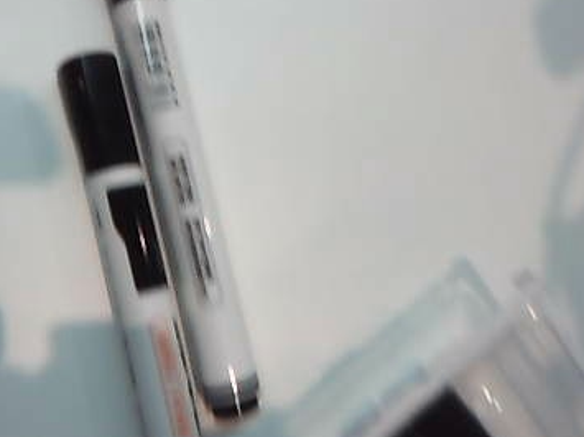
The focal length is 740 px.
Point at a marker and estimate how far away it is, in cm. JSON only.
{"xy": [170, 145], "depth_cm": 19.7}
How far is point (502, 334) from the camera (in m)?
0.228
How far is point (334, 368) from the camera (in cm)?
21.3
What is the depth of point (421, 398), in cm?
21.2
